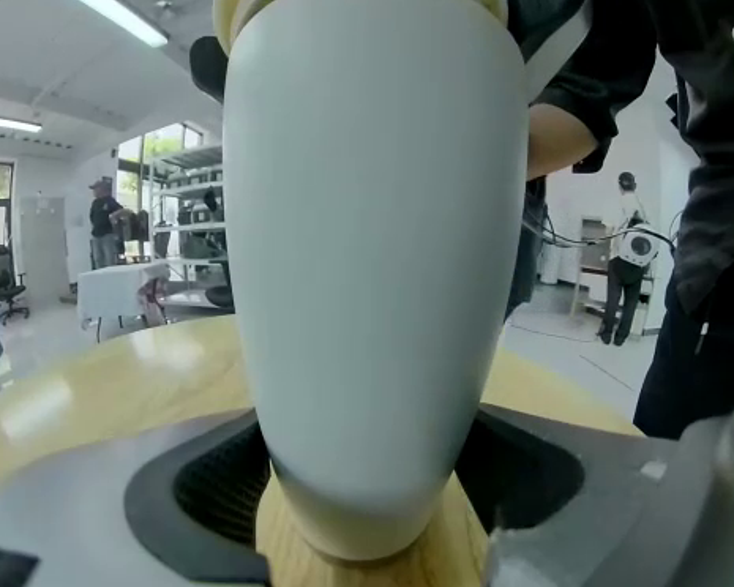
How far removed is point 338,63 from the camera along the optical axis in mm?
55

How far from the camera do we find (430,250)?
68mm

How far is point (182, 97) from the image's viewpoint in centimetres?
208.0

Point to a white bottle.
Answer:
[376,243]

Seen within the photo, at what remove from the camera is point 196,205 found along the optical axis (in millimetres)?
2224
